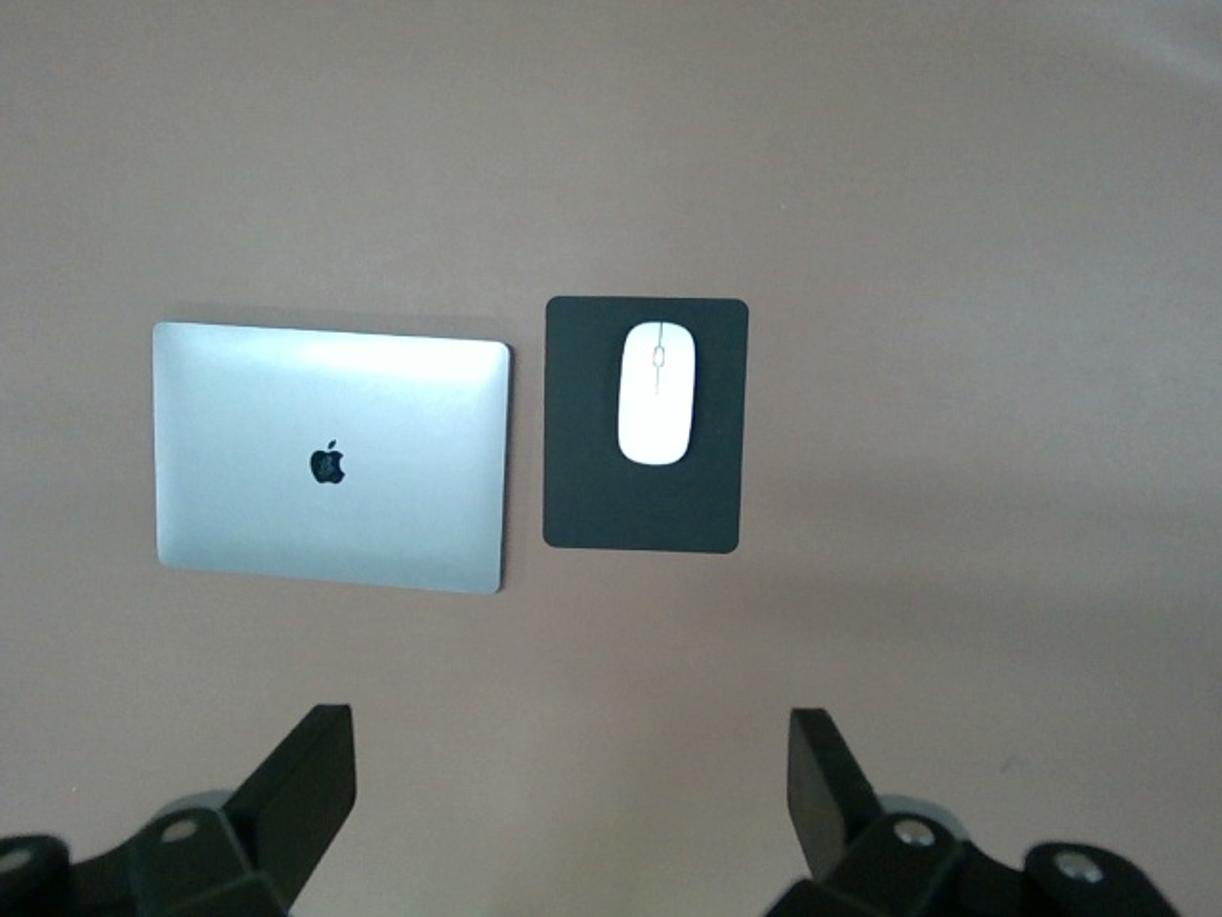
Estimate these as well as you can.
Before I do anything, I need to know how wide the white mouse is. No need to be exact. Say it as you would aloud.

six centimetres

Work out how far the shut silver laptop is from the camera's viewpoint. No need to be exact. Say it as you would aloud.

sixty-three centimetres

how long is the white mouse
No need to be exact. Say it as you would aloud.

eleven centimetres

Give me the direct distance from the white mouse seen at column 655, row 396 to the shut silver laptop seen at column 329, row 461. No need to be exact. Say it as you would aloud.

twenty-eight centimetres

